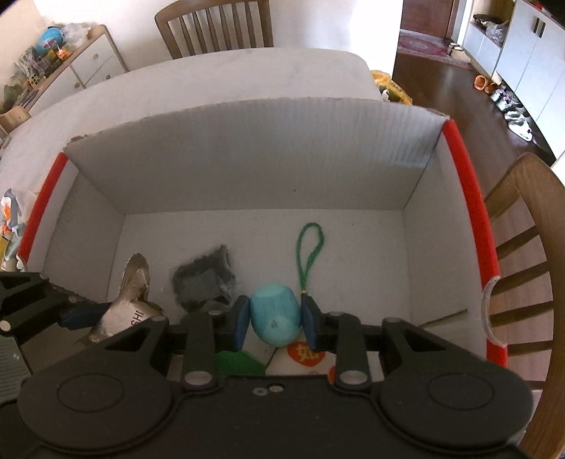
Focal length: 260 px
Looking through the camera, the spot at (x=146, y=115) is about 31.8 cm away.
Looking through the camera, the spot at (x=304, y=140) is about 15.2 cm away.
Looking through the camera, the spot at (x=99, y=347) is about 6.0 cm away.
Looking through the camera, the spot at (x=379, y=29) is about 76.1 cm away.
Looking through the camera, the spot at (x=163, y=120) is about 14.0 cm away.
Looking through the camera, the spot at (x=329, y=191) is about 19.5 cm away.
